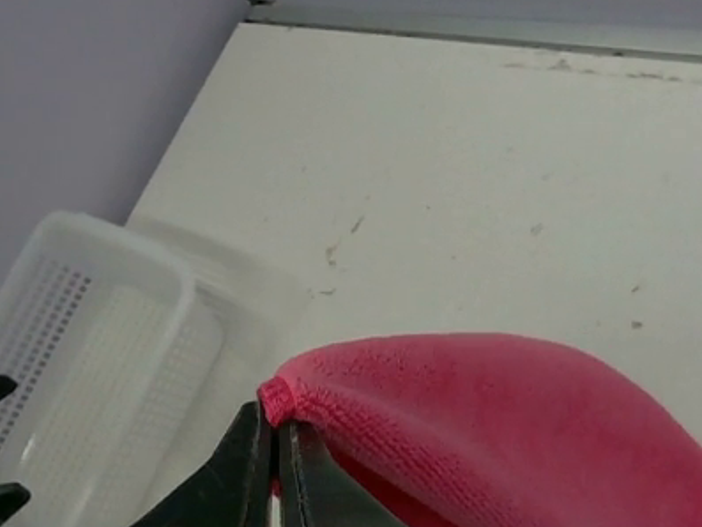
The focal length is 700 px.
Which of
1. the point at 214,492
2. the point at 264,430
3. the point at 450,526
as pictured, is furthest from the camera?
the point at 450,526

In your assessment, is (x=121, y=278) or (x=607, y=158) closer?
(x=607, y=158)

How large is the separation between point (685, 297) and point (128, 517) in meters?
0.488

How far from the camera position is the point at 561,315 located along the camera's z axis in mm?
523

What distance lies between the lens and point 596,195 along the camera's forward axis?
1.809 ft

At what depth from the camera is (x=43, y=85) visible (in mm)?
742

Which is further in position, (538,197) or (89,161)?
(89,161)

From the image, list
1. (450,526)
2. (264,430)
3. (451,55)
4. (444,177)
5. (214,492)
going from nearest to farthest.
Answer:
(214,492)
(264,430)
(450,526)
(444,177)
(451,55)

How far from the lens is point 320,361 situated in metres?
0.145

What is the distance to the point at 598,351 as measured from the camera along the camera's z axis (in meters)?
0.499

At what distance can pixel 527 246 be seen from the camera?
0.559 metres

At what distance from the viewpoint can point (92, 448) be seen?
68.4 cm

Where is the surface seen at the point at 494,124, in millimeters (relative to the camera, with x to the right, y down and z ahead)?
(121, -117, 623)

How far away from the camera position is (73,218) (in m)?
0.694

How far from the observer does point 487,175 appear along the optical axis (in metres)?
0.605

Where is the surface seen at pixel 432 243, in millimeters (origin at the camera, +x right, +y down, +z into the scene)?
(67, -16, 601)

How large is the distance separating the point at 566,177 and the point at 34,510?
0.611 m

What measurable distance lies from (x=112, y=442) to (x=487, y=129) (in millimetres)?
416

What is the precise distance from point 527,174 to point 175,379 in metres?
0.344

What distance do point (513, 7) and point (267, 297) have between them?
13.60 inches

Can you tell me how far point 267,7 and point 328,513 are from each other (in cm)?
85.3

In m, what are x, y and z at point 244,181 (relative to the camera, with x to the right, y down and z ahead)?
(-0.114, -0.086, 0.746)

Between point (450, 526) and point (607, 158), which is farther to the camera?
point (607, 158)
